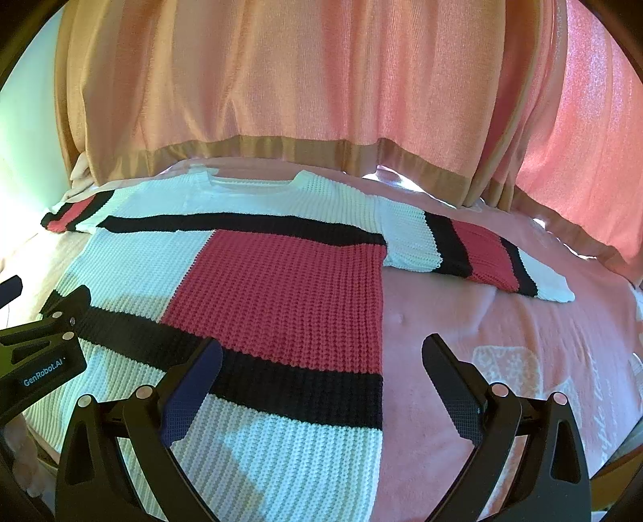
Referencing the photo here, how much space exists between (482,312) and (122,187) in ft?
2.412

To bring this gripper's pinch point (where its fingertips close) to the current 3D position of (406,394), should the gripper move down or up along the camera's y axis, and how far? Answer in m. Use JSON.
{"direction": "down", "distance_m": 0.083}

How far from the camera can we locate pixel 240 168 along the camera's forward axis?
1.547ft

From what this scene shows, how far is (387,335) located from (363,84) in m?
0.393

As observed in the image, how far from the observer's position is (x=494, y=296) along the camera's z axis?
289mm

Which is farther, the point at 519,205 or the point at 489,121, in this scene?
the point at 519,205

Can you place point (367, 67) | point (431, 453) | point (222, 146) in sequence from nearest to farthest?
1. point (431, 453)
2. point (367, 67)
3. point (222, 146)

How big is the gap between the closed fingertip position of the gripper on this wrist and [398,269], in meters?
0.209

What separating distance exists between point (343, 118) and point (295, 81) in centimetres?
11.3

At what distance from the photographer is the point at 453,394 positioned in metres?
0.082

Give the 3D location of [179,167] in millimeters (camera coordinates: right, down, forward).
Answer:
(-319, -224, 453)

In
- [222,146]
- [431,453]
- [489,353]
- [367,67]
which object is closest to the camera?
[431,453]

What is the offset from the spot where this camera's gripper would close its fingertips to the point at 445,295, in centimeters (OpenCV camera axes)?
(15.7, -0.2, 15.9)

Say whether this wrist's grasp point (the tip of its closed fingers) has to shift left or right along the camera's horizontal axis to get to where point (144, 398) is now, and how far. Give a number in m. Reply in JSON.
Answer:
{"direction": "left", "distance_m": 0.066}

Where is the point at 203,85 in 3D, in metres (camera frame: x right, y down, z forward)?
(-0.224, -0.345, 0.334)

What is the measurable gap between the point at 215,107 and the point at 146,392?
493 mm

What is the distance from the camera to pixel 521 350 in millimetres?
227

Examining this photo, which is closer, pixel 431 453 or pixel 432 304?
pixel 431 453

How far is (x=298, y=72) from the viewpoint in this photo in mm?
329

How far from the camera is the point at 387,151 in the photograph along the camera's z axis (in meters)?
0.441

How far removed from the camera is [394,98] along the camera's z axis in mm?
347

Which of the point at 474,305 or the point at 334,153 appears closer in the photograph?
the point at 474,305

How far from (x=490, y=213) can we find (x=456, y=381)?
503 millimetres

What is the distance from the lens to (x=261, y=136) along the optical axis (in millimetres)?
428

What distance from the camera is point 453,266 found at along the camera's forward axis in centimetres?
29.3

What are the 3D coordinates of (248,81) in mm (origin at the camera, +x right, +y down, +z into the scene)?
(-133, -337, 339)

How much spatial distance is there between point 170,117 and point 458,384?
0.578 meters
